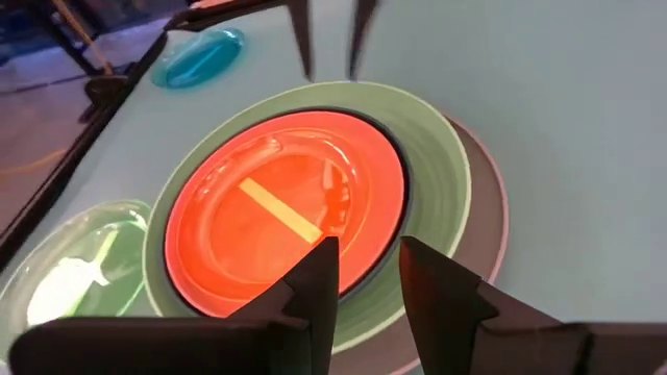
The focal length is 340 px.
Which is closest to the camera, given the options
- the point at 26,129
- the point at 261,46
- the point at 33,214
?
the point at 33,214

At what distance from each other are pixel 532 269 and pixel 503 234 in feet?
0.091

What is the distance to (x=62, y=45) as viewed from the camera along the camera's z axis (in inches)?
92.22

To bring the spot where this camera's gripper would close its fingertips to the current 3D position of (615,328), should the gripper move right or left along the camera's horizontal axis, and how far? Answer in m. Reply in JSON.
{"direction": "right", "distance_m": 0.019}

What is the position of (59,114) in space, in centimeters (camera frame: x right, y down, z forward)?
(-222.8, -62.3, 268.8)

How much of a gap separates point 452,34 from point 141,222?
1.310ft

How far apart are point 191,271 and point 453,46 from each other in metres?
0.351

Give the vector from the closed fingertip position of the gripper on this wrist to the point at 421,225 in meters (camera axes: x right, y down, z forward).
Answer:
(0.046, 0.004, 0.115)

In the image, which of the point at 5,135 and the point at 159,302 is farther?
the point at 5,135

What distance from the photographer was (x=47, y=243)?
354 millimetres

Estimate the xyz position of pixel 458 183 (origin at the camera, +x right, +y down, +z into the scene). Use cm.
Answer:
(8.4, -0.5, 23.3)

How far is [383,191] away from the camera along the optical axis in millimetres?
237

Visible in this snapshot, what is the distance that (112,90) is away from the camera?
0.527 metres

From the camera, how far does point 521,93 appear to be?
0.308m

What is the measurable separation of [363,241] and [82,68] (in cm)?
318.6

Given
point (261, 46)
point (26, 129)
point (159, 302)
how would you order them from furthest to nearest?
point (26, 129), point (261, 46), point (159, 302)

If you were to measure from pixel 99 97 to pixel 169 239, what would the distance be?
1.332 feet

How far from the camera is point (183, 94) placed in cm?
48.0

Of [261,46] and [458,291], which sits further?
[261,46]

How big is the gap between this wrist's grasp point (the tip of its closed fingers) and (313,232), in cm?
14.4

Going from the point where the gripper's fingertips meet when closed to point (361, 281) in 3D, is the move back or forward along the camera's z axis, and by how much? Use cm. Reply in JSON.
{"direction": "forward", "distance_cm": 8.7}

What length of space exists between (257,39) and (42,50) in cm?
425.9

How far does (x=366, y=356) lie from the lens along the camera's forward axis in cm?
20.4

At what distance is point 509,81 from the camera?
0.322m

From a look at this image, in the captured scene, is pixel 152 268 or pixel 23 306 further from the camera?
pixel 23 306

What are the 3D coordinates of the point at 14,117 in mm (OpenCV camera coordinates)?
(-2786, -641, 2889)

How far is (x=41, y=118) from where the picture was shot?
274.4cm
